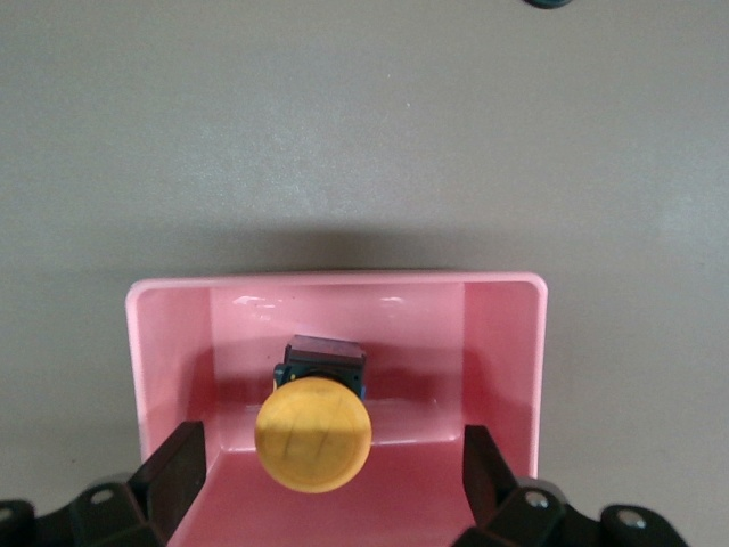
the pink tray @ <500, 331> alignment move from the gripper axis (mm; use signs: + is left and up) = (-68, 33)
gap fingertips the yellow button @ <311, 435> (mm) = 25
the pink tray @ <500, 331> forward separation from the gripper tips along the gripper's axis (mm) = 26
